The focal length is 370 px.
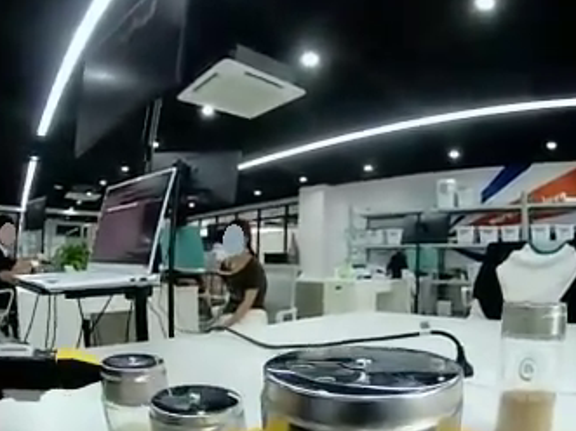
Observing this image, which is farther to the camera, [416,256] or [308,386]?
[416,256]

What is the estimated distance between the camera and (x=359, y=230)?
564.1 centimetres

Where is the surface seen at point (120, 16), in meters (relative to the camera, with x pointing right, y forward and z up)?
(-1.487, 2.567, 1.717)

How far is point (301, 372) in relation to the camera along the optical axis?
0.087 m

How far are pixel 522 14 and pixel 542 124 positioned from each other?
2275 mm

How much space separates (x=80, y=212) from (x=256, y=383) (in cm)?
609.0

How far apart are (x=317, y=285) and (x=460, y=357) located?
3.208 m

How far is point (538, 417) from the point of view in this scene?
192mm

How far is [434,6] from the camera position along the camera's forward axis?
2.395 meters

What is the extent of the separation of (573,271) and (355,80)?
10.839 ft

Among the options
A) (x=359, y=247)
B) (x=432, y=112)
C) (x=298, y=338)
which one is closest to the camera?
(x=298, y=338)

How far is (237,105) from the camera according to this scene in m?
3.620

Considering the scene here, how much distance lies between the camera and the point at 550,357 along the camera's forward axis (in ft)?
0.650

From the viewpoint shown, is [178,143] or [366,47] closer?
[366,47]

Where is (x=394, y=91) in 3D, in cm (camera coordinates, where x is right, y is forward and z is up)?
(111.3, 380.8, 141.4)

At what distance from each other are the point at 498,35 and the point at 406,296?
3033mm

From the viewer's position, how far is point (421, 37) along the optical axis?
282.5 cm

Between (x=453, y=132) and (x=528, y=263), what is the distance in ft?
13.658

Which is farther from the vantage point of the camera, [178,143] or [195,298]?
[178,143]

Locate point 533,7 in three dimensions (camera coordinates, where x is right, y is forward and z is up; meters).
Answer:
(1.757, 2.061, 1.743)

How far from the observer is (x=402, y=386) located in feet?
0.242

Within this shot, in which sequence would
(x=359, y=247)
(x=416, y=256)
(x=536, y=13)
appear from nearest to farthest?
(x=536, y=13) → (x=416, y=256) → (x=359, y=247)

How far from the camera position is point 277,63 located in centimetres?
315.2
